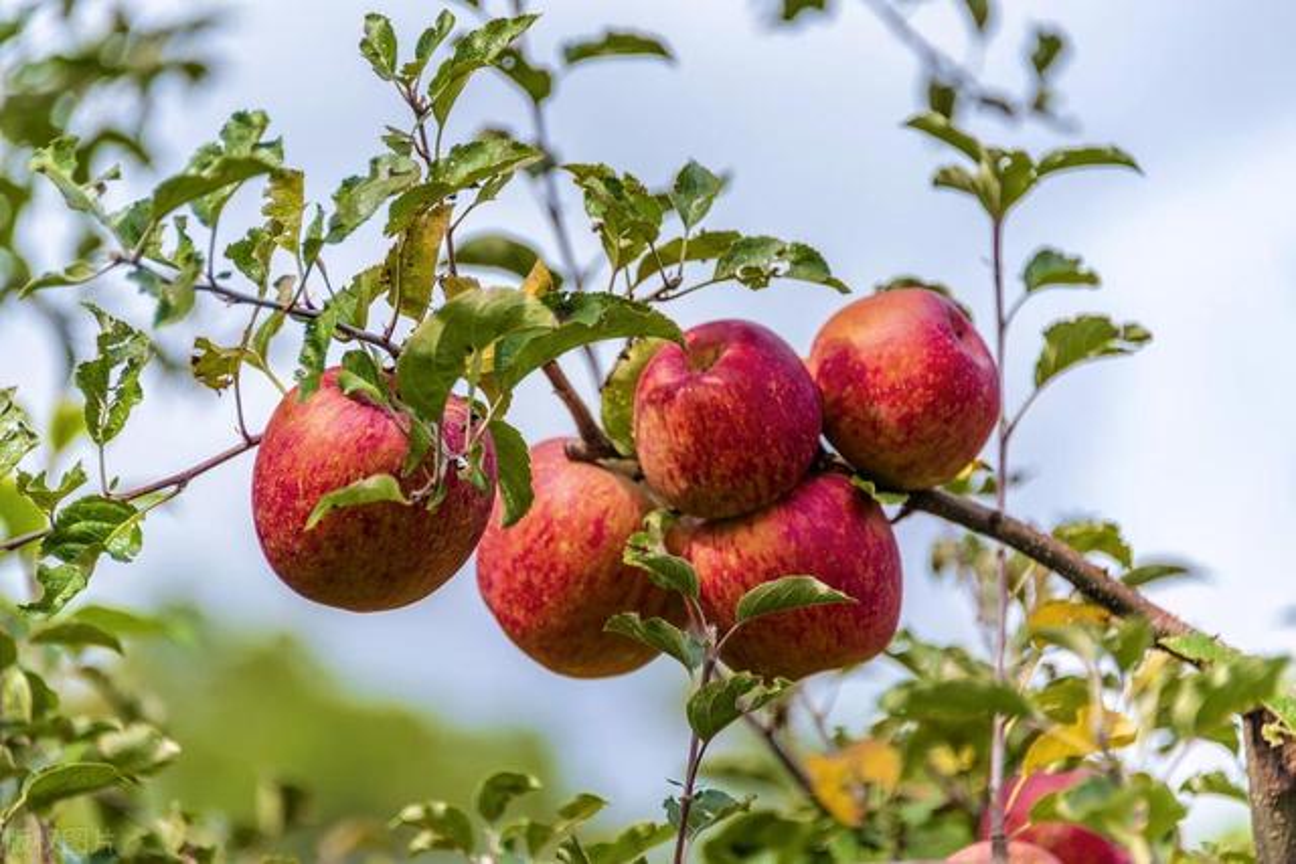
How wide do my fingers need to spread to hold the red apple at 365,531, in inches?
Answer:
3 inches
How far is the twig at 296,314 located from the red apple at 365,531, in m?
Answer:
0.08 metres
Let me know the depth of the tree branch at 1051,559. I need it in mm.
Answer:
954 millimetres
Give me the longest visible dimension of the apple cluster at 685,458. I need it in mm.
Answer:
258 millimetres
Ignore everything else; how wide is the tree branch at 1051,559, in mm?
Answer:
10 millimetres
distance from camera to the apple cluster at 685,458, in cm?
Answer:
93 centimetres
